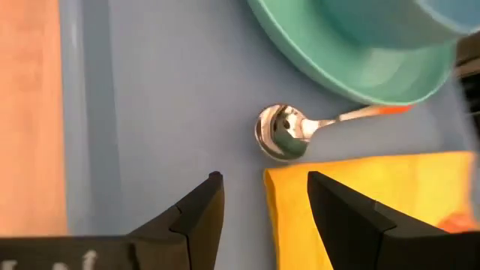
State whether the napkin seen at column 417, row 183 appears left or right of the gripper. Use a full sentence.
From the hand's current position, the napkin seen at column 417, row 183 is to the right.
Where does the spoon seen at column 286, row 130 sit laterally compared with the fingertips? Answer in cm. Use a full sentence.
The left/right gap between the gripper fingers and the spoon seen at column 286, row 130 measures 2.0 centimetres right.
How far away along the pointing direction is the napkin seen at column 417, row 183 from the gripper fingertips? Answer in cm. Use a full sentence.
Ignoring sideways offset, the napkin seen at column 417, row 183 is ahead of the fingertips along the gripper's axis by 9.0 centimetres.
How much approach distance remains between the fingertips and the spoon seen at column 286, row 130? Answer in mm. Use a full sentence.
The remaining forward travel before the fingers are even with the spoon seen at column 286, row 130 is 61 millimetres.
